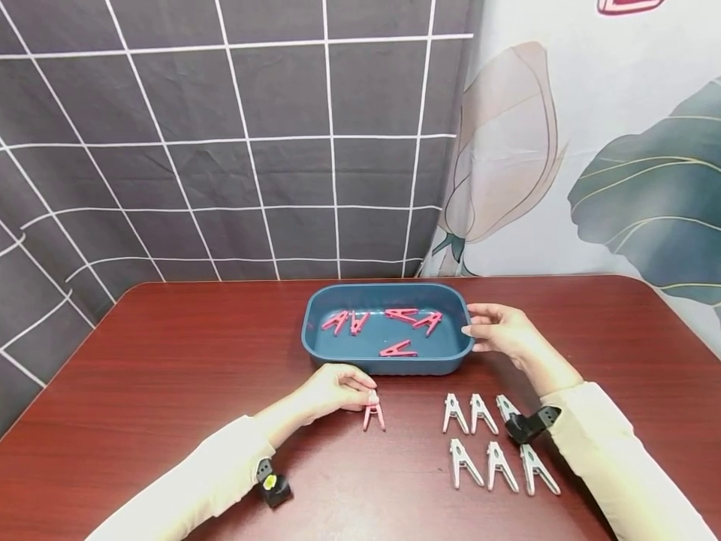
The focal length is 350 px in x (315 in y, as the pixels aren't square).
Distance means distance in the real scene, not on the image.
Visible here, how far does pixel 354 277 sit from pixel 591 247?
0.434 m

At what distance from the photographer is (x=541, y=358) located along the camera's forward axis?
40.8 cm

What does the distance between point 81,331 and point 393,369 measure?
1.763ft

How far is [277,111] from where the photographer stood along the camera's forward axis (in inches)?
19.29

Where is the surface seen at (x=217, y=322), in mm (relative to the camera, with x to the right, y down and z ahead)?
(-253, 102, 607)

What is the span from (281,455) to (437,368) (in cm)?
24.1

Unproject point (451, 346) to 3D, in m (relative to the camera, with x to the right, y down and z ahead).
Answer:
(0.136, 0.127, 0.542)

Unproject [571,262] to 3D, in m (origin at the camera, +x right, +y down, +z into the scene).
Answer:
(0.389, -0.016, 0.683)

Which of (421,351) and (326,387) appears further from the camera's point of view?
(421,351)

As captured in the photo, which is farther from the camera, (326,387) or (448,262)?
(448,262)

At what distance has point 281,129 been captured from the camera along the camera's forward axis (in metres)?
0.505

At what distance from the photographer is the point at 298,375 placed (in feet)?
1.761

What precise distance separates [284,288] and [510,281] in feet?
1.422

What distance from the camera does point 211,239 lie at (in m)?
0.636

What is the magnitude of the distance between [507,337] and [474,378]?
0.369ft

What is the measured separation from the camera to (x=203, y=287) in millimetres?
697

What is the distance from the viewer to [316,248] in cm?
65.9

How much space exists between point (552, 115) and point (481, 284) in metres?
0.323

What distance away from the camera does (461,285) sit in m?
0.687

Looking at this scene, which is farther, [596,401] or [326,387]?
[326,387]

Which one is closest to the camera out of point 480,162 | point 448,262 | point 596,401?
point 596,401

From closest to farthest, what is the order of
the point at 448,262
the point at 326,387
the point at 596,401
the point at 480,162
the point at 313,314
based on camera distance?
1. the point at 596,401
2. the point at 326,387
3. the point at 480,162
4. the point at 313,314
5. the point at 448,262

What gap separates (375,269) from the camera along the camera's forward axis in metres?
0.694
